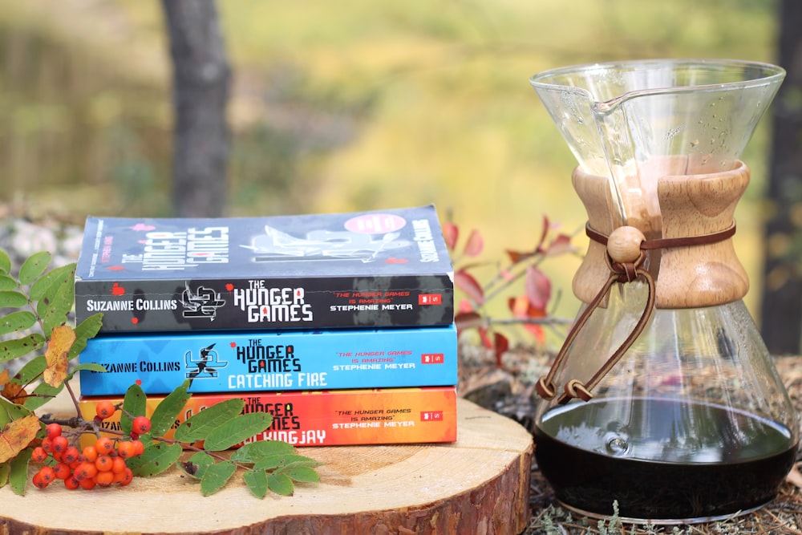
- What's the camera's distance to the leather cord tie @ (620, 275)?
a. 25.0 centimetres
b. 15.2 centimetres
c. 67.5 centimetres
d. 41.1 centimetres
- c
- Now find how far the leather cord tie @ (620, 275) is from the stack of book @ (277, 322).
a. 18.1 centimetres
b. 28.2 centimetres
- a
